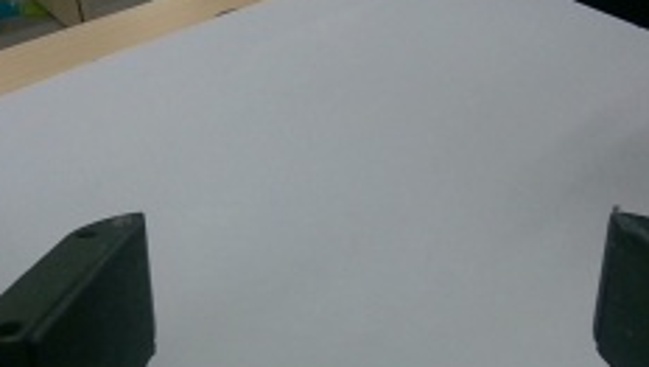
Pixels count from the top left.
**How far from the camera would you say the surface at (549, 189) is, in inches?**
It's about 14.9 inches away.

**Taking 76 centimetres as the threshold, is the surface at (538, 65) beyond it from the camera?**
no

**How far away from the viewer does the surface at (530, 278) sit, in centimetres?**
It's roughly 32.4 centimetres from the lens.

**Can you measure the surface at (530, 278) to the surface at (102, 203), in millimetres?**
About 241 millimetres, straight-line.

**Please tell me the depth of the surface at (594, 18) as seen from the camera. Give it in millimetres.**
It's 550 millimetres away.

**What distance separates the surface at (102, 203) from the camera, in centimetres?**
It's roughly 34.5 centimetres from the lens.

